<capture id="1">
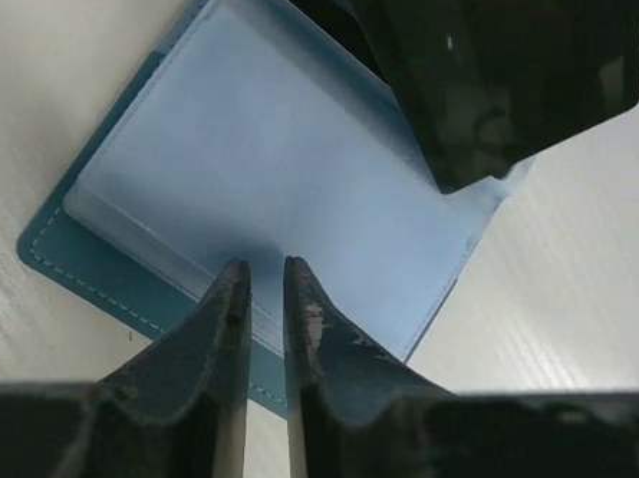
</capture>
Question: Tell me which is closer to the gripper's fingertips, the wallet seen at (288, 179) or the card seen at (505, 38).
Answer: wallet

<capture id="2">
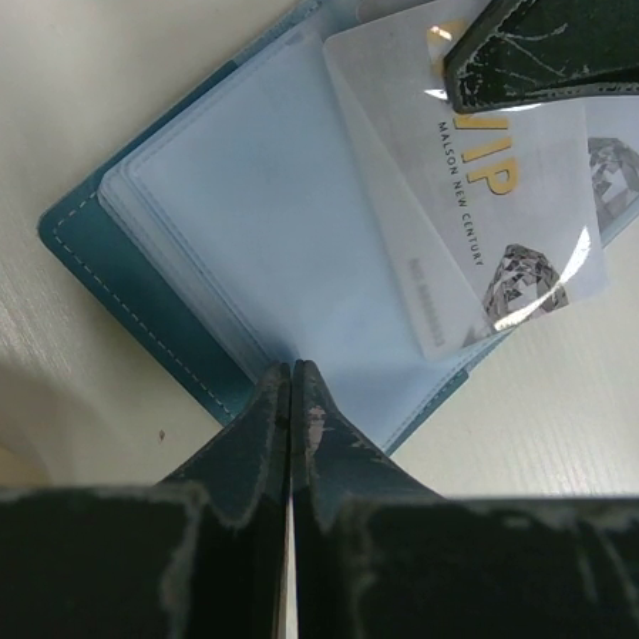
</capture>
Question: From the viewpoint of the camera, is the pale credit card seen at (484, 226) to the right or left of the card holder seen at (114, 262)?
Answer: right

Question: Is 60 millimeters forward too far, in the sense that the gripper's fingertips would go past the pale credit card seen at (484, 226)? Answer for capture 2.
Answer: Yep

